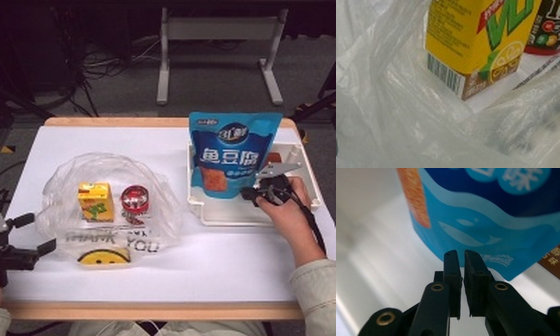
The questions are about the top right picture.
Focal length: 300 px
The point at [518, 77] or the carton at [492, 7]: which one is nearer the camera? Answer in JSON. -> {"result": "carton at [492, 7]"}
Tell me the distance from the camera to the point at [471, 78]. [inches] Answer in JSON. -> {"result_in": 7.7}
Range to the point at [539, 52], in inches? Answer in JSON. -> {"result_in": 10.2}
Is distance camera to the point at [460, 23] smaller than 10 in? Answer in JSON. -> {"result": true}
